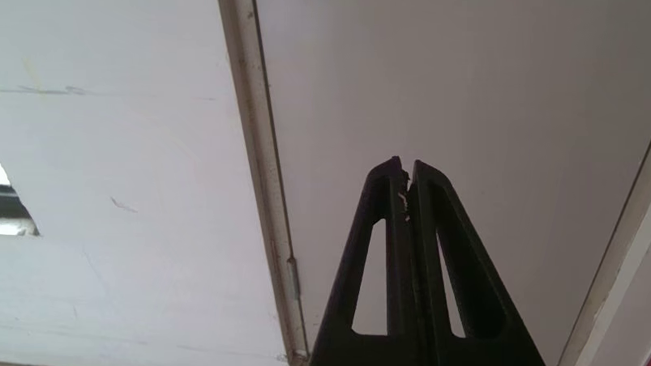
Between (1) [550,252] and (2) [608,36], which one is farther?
(1) [550,252]

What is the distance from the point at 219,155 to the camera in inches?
29.80

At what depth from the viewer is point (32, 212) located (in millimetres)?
904

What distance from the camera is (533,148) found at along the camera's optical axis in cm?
69.0

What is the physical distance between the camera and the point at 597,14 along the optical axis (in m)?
0.568

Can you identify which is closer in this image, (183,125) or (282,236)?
(183,125)

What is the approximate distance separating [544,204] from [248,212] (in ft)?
1.450

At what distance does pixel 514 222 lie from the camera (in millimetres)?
775

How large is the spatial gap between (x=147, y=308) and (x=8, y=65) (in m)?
0.508

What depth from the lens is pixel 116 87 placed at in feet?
2.335

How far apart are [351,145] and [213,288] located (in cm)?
40.5

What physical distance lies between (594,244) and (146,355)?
3.041 ft

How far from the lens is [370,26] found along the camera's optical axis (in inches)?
24.61

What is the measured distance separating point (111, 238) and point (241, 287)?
23.4 centimetres

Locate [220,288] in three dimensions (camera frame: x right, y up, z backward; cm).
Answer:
(-18.8, -19.0, -95.6)

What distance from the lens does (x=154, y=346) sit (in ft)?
3.686

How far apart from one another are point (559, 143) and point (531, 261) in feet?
0.754

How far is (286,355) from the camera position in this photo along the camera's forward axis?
1060 mm

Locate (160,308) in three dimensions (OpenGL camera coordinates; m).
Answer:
(-0.314, -0.240, -1.024)

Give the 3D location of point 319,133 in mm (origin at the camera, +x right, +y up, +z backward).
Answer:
(-6, 69, -735)

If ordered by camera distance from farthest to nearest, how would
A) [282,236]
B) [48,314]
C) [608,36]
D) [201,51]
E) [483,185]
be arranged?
[48,314] → [282,236] → [483,185] → [201,51] → [608,36]

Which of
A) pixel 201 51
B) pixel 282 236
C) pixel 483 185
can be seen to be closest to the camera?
pixel 201 51

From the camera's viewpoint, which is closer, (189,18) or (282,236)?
(189,18)
